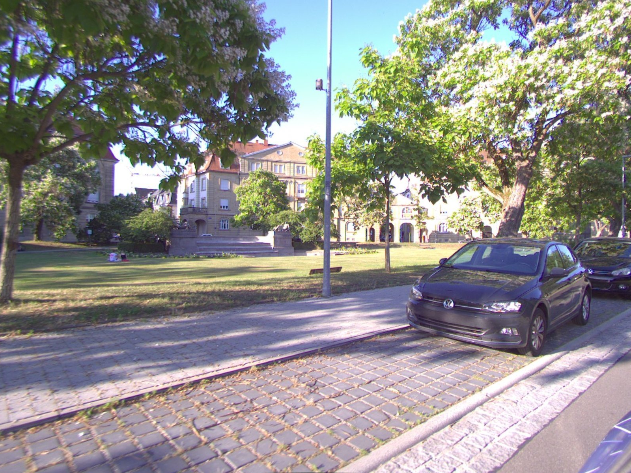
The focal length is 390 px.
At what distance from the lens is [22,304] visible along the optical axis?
615 centimetres

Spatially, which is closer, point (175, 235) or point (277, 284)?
point (277, 284)

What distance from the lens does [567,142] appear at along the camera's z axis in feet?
75.7

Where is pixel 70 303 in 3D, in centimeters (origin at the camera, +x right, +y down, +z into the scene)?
(-402, 106, 638)

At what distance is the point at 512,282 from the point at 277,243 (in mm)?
51837

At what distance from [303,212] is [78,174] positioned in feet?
150

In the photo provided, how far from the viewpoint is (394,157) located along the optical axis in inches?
421

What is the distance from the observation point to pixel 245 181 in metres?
68.2

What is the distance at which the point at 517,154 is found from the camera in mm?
18885

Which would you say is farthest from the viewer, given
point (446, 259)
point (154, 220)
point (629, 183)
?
point (154, 220)

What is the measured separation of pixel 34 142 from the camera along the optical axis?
5762mm

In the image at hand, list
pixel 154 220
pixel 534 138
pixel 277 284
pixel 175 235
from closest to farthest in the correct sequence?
pixel 277 284, pixel 534 138, pixel 154 220, pixel 175 235

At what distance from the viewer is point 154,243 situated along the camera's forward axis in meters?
45.4

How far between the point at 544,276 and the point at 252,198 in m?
61.5

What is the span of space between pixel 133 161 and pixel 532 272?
7069 mm

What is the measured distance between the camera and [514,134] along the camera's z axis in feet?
50.6

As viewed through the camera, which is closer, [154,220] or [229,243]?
[154,220]

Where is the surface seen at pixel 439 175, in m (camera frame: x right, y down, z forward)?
(3.73, -1.75, 11.77)

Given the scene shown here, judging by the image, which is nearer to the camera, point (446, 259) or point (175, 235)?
point (446, 259)

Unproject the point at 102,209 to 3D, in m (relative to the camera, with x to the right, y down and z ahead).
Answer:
(-29.27, -3.51, 53.54)

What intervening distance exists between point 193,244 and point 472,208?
48.3 metres

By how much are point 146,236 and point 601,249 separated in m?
41.7

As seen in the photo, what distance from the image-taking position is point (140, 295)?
23.4 feet
